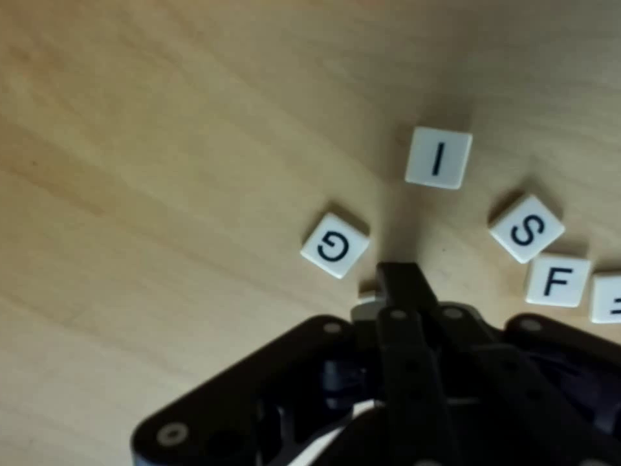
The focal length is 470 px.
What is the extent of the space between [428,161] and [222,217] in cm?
7.4

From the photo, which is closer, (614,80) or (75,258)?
(614,80)

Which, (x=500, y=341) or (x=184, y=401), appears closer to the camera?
(x=184, y=401)

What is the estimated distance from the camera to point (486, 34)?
14.4cm

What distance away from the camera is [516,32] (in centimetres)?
14.4

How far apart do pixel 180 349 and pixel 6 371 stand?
0.257ft

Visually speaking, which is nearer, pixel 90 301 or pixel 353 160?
pixel 353 160

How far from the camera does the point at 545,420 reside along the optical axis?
0.261 ft

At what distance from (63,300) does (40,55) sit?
0.298 ft

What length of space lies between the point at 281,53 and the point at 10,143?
0.332 ft

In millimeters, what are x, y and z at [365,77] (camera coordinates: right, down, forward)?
(17, -50, 152)

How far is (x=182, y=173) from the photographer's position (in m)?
0.167

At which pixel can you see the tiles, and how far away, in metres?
(438, 158), 0.153 metres

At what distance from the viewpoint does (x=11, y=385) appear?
204mm

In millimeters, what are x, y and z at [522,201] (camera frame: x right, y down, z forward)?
(70, -10, 157)

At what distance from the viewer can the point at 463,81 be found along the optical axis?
150 mm

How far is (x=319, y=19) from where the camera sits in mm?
147

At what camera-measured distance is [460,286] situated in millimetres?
172
